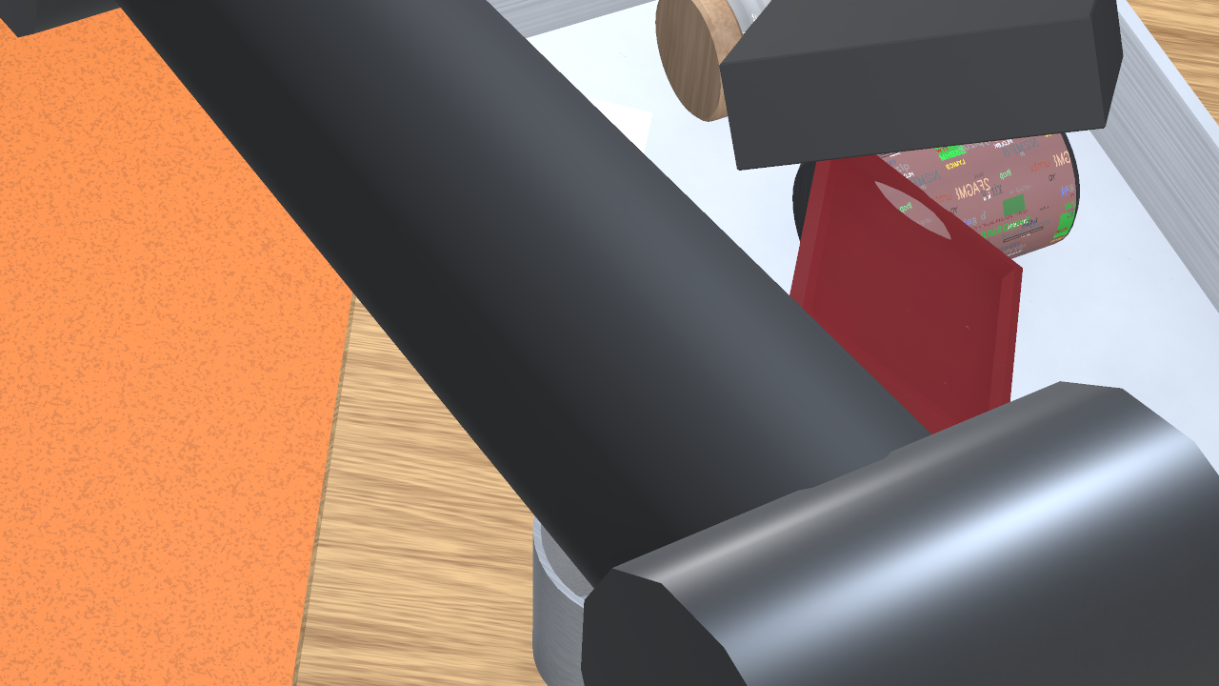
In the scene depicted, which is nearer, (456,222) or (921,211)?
(456,222)

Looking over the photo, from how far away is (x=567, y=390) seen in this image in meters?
0.538

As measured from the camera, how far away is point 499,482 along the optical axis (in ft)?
3.819

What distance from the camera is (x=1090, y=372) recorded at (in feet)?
4.060

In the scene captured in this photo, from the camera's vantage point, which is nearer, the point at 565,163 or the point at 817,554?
the point at 817,554

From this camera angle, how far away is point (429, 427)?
3.853 ft

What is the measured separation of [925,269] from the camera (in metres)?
1.170

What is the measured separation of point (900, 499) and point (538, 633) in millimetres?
622

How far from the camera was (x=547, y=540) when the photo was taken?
107.5 cm

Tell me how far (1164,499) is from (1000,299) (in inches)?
28.47

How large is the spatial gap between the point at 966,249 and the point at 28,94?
1121 millimetres

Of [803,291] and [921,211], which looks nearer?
[803,291]

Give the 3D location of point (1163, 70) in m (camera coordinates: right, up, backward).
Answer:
(0.252, 0.124, -1.248)

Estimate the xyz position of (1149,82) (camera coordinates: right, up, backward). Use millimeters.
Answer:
(248, 119, -1260)

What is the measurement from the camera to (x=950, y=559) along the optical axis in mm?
463

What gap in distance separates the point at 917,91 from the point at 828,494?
0.635 meters

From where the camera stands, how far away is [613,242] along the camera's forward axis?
0.554 metres
